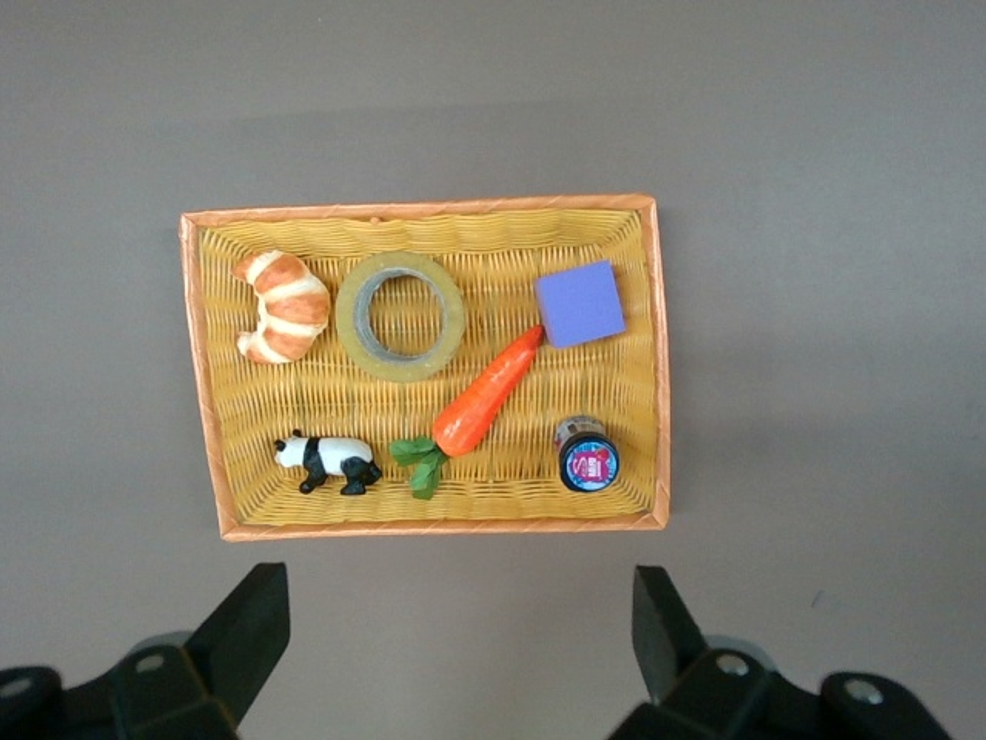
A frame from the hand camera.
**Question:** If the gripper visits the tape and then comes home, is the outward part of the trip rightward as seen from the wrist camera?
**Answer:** no

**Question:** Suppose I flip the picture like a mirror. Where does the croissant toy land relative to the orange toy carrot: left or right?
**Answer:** right

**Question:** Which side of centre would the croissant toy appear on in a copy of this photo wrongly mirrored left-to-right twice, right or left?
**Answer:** left

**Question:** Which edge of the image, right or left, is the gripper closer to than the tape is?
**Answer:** right

